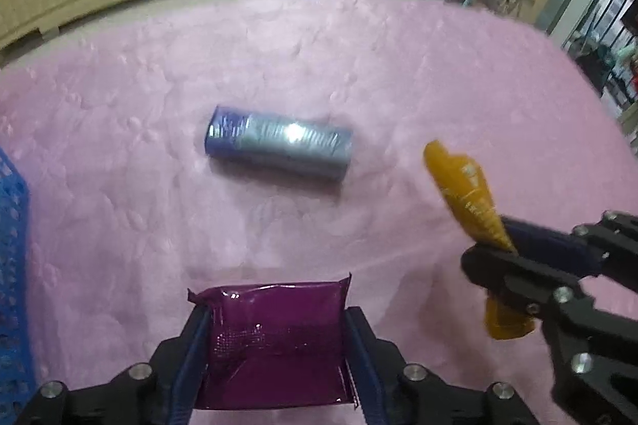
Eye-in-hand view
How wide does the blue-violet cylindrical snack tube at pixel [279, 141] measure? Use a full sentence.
Measured across, the blue-violet cylindrical snack tube at pixel [279, 141] comes to 2.9 cm.
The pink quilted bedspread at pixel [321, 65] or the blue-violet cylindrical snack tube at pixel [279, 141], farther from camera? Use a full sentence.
Of the pink quilted bedspread at pixel [321, 65] and the blue-violet cylindrical snack tube at pixel [279, 141], the more distant from the viewpoint is the pink quilted bedspread.
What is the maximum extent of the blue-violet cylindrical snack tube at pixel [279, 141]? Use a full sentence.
The true length of the blue-violet cylindrical snack tube at pixel [279, 141], not its pixel size, is 7.6 cm.
